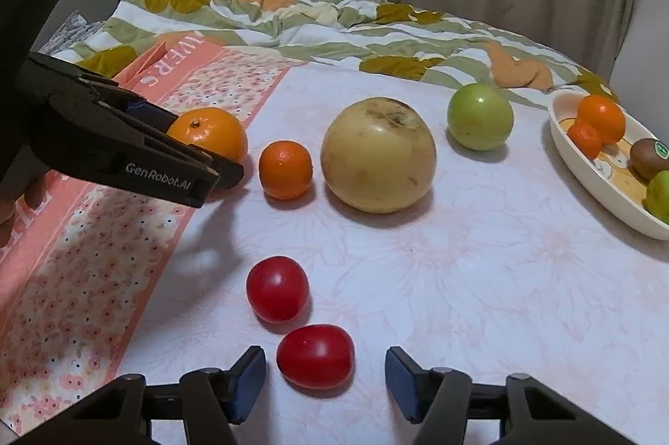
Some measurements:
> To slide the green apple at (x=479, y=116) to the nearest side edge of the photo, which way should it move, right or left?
right
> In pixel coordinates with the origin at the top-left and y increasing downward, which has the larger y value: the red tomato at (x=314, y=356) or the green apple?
the red tomato
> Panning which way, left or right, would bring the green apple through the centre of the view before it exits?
right
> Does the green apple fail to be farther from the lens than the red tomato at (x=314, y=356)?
no
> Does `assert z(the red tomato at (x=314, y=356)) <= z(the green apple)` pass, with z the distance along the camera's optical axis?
yes
